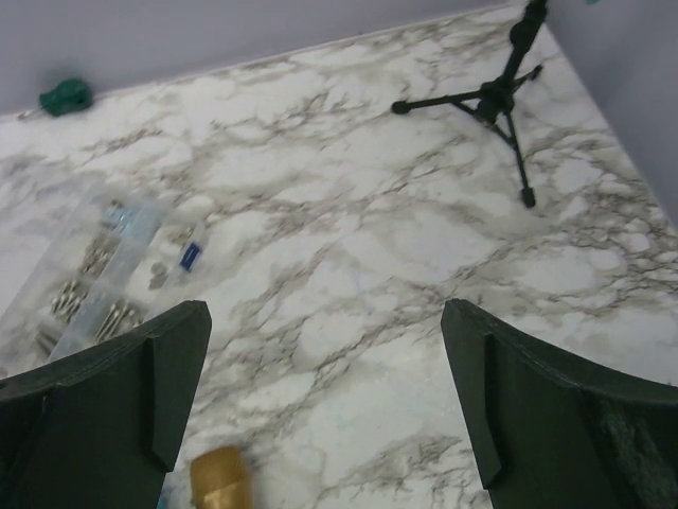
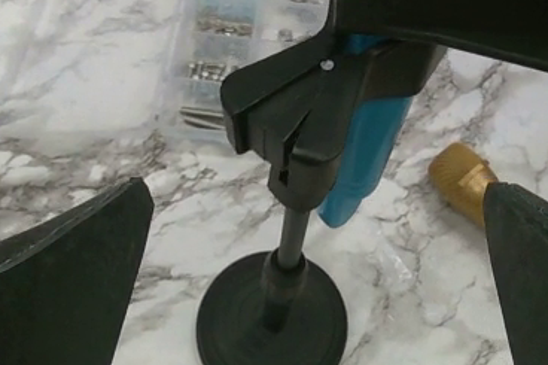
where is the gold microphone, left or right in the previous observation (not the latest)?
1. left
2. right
1
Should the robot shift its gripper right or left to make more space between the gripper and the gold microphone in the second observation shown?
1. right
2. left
2
